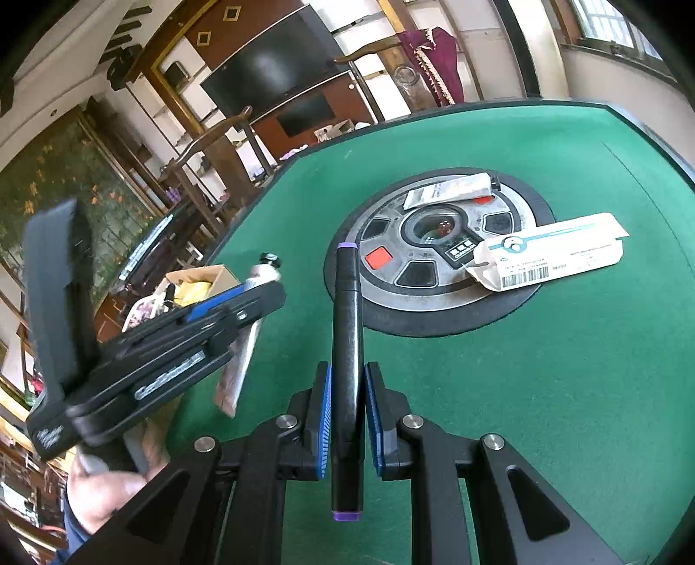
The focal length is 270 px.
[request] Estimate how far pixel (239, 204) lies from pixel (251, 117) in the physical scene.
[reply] I'd say 165.1 cm.
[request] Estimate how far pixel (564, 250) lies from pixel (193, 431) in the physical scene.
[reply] I'd say 35.5 cm.
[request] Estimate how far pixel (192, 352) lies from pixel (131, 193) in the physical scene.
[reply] I'd say 351.8 cm.
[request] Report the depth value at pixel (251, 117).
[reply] The camera is 189.2 cm from pixel (251, 117).
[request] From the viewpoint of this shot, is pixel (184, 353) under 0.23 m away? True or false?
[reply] true
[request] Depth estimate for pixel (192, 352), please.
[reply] Looks like 9.8 cm.
